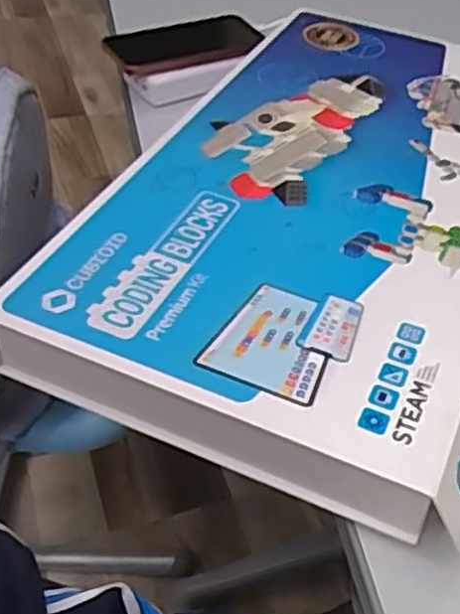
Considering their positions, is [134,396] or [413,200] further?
[413,200]

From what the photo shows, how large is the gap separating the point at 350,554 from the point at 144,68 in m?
0.52

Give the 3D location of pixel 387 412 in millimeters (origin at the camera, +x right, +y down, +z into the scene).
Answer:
(93, 62, 414)

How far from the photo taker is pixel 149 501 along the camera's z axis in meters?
1.10

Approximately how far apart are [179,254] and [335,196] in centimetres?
14.3

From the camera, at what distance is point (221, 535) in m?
1.09

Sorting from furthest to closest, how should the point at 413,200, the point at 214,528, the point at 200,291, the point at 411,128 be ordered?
the point at 214,528, the point at 411,128, the point at 413,200, the point at 200,291

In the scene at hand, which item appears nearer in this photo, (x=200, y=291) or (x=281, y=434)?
(x=281, y=434)

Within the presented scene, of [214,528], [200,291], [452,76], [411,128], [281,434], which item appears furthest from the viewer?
[214,528]

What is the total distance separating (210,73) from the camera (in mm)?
749

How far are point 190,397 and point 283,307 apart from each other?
97mm

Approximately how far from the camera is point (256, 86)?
0.69 m

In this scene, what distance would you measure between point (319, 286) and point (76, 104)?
5.133 ft

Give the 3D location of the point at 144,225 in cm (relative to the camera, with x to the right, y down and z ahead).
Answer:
(-6.1, -5.8, 52.5)

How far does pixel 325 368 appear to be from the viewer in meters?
0.44

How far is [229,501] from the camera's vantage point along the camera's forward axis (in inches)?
43.07

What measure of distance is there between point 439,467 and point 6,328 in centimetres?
27.2

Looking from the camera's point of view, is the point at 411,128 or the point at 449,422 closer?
the point at 449,422

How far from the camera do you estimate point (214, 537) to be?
1087 mm

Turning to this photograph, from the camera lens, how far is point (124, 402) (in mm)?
446

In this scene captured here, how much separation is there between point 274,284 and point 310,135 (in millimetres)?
196

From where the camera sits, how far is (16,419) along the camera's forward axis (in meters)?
0.76

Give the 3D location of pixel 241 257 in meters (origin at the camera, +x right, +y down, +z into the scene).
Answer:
(0.009, -0.034, 0.512)
